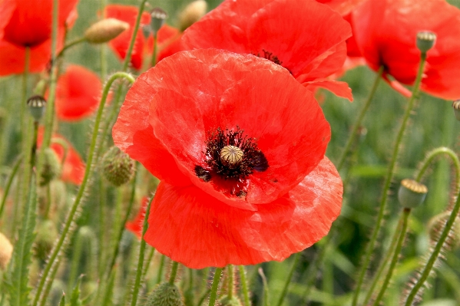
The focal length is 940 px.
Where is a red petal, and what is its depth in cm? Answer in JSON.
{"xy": [243, 228], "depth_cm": 28.1}
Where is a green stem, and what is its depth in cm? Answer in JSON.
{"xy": [359, 120], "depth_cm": 40.3}
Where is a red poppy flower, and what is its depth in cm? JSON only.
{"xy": [230, 158], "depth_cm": 31.2}
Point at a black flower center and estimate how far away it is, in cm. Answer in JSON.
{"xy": [231, 156], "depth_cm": 31.2}
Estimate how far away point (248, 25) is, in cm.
33.8
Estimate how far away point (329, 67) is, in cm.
32.8
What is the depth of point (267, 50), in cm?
34.6
